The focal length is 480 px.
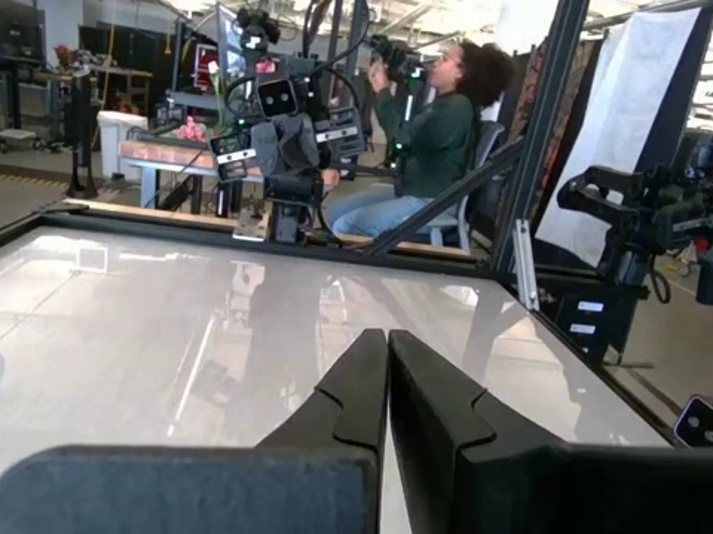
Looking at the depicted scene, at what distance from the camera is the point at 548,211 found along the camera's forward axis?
311.8 centimetres

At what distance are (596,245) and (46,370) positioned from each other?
2.795m

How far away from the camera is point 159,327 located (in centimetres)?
48.1

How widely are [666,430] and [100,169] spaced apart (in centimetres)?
497.1

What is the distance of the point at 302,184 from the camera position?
2.347ft

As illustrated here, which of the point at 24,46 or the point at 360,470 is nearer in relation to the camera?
the point at 360,470

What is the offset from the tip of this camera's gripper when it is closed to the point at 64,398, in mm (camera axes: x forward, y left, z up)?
(246, 229, -79)

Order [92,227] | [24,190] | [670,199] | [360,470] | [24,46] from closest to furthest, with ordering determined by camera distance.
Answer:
1. [360,470]
2. [92,227]
3. [670,199]
4. [24,190]
5. [24,46]

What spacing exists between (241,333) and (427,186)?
170.1cm

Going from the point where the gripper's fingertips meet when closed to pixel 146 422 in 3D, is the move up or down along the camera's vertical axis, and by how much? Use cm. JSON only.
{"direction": "down", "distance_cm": 9.4}

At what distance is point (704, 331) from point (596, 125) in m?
1.643

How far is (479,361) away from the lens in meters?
0.529

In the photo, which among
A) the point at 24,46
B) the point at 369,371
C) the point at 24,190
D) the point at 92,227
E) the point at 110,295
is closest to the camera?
the point at 369,371

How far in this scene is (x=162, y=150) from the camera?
5.509 ft

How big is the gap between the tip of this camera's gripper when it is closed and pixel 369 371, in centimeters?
3.0

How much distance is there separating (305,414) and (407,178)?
2.108 meters

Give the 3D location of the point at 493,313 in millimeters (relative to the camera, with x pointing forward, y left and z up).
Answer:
(670, -190, -65)

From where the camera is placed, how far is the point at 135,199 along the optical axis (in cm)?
221.3

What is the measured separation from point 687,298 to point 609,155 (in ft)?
6.464

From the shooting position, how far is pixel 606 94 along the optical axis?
2688 mm

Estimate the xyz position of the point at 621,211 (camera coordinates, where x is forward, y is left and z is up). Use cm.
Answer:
(83.0, -45.4, 9.5)

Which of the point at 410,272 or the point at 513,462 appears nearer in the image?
the point at 513,462

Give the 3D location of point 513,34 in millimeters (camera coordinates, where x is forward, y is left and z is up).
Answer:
(4264, -1379, 2051)

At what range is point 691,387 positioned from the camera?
95.69 inches

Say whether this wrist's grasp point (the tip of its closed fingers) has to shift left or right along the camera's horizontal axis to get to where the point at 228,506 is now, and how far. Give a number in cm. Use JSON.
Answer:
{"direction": "left", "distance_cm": 1.7}

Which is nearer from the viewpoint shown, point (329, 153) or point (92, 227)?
point (329, 153)

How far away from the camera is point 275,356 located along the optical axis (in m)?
0.467
